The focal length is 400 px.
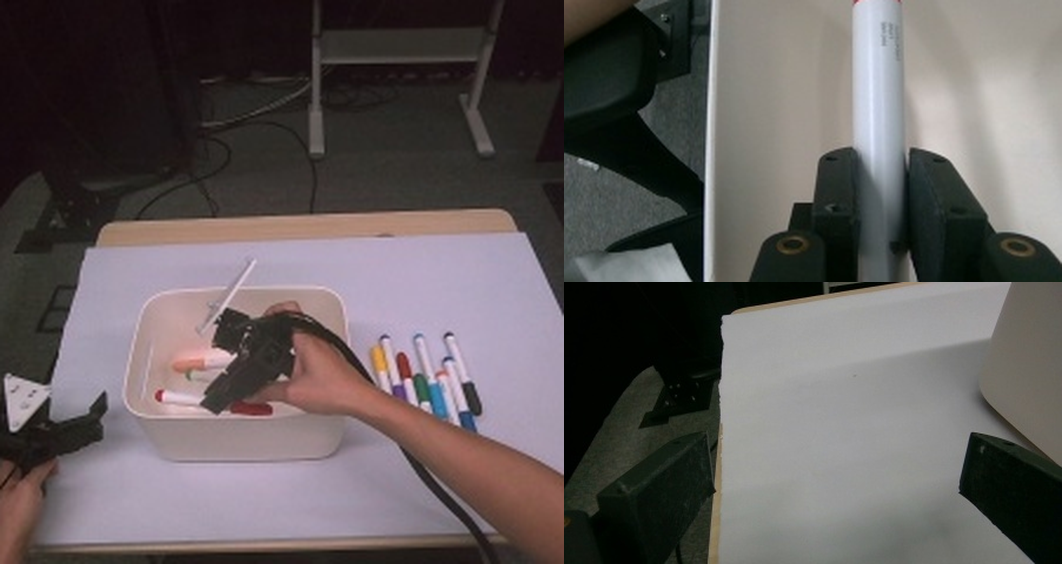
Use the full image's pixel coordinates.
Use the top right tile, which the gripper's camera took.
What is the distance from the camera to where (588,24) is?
306 millimetres

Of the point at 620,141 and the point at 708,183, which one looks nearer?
the point at 708,183

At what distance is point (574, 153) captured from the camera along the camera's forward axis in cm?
39.7

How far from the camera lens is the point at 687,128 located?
1179 millimetres

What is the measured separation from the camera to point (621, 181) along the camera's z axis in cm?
118.4

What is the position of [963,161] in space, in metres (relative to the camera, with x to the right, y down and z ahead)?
(0.080, 0.011, 0.207)

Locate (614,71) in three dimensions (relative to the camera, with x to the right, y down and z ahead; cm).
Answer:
(-14.2, -5.0, 29.9)

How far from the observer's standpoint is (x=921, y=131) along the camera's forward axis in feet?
0.72

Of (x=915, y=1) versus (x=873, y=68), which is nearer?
(x=873, y=68)

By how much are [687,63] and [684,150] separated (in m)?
0.29

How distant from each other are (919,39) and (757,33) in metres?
0.10

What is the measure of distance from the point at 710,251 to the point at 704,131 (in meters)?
1.10

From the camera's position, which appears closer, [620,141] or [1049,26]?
[1049,26]

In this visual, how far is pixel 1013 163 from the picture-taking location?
19.8 cm

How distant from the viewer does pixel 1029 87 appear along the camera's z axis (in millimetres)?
206

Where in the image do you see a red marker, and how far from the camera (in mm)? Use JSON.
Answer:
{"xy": [879, 68], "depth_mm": 106}

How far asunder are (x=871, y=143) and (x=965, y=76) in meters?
0.14

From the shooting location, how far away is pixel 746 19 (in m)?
0.12

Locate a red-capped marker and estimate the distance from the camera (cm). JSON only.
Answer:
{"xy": [879, 103], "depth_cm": 10.4}
